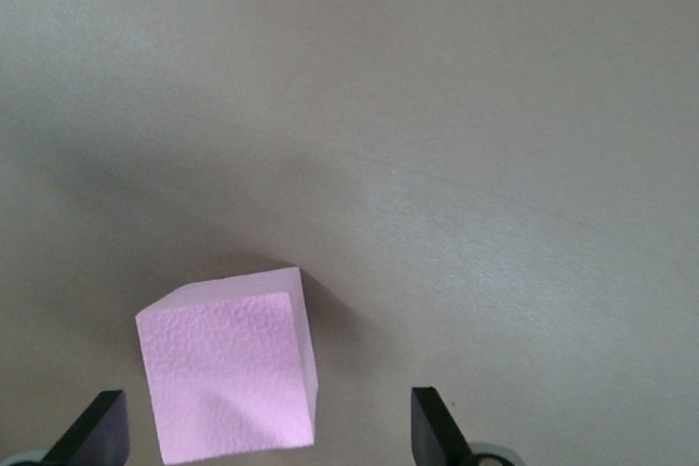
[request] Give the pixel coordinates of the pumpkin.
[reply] I don't see the pumpkin anywhere in the frame.
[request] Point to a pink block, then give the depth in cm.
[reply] (231, 381), 17.3 cm
